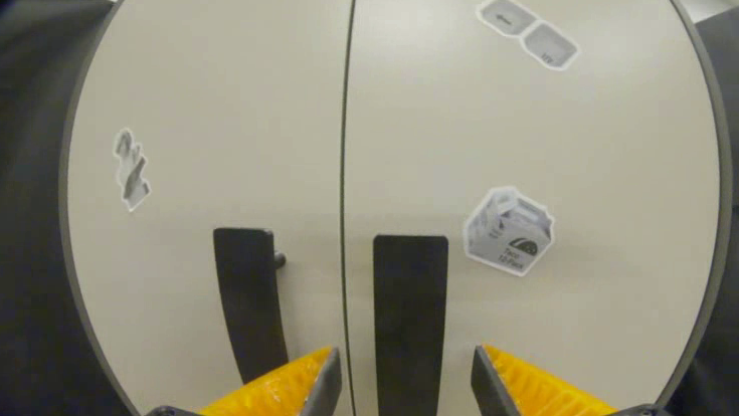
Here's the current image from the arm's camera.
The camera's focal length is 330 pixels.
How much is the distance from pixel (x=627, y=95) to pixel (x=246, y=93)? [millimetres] They're about 244 mm apart.
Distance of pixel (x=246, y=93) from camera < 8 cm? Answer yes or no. No
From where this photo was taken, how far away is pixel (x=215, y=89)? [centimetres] 18.3 cm, roughly.
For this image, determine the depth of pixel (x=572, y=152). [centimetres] Close to 15.8 cm.
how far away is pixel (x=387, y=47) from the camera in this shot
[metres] Roughly 0.168 m.
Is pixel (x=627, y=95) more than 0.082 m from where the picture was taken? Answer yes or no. Yes
